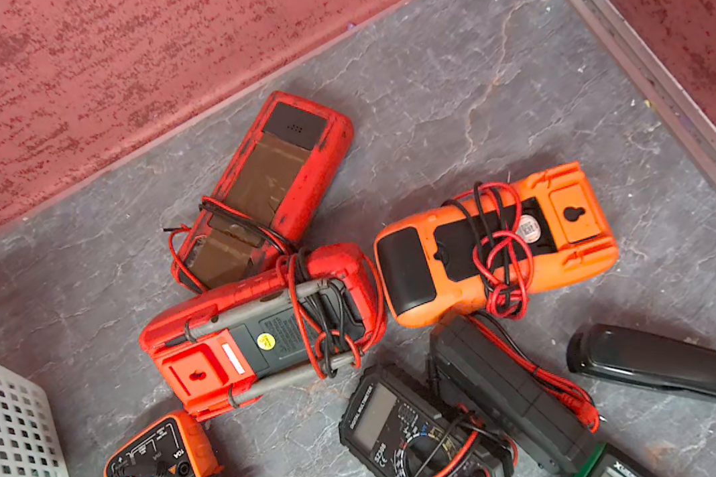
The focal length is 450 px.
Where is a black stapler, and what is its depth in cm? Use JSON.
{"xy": [631, 356], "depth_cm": 29.0}
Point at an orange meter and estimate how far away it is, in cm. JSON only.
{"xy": [162, 473], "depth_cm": 32.9}
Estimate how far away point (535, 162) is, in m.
0.388
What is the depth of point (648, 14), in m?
0.432
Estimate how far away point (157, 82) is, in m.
0.449
